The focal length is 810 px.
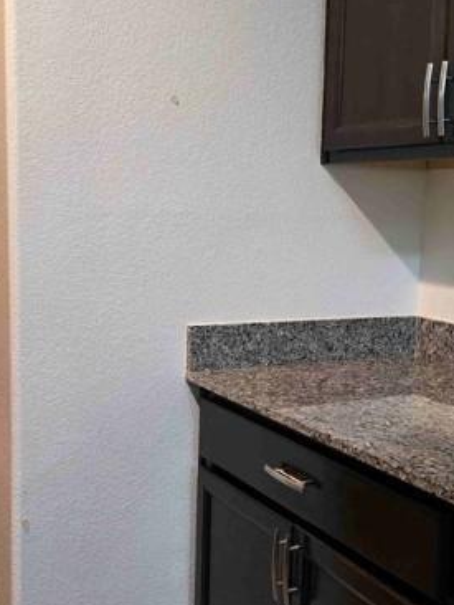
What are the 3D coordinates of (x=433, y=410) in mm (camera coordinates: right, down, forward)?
(382, 200, 1472)

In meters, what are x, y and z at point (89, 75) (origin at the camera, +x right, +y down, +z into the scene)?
(-0.26, -0.44, 1.60)

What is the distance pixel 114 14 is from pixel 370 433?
0.95 meters

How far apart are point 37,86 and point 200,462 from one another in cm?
84

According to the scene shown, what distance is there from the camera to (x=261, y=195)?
5.91ft

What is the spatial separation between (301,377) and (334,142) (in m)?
0.53

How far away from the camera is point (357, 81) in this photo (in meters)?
1.72

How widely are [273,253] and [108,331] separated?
1.35 feet

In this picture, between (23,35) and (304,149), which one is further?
(304,149)

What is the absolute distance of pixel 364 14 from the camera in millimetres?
1688

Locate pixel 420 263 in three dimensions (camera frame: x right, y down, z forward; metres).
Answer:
(0.49, -0.10, 2.01)

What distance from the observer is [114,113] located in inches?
64.2

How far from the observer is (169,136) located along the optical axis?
169cm

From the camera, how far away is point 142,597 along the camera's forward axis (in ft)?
5.85

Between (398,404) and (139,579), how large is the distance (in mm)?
699

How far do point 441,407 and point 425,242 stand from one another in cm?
62

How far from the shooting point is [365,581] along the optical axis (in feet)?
4.08

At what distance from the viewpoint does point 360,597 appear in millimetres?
1257

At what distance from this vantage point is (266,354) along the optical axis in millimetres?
1834
